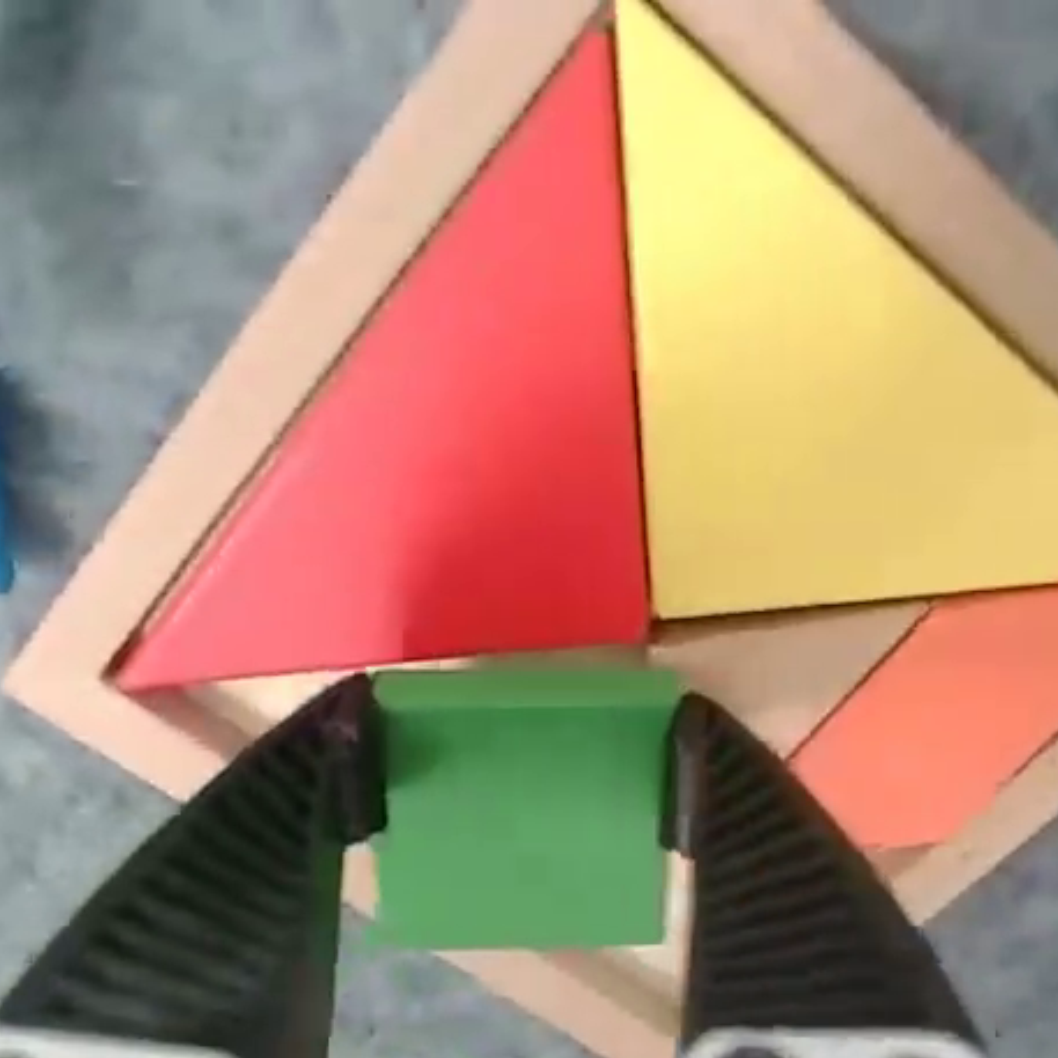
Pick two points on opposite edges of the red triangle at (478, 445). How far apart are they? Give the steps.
Actual size ≈ 4.2 cm
Edges: (351, 352), (645, 569)
Apparent size = √((645 − 351)² + (569 − 352)²) = 365 px
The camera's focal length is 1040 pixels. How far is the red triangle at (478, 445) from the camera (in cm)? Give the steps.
Distance from the camera = focal length × actual size / apparent size = 1040 × 4.2 / 365 = 12.0 cm
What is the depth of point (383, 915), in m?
0.13
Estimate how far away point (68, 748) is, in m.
0.15
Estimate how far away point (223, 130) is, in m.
0.12
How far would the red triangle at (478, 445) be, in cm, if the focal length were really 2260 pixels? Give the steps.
Distance from the camera = focal length × actual size / apparent size = 2260 × 4.2 / 365 = 26.0 cm
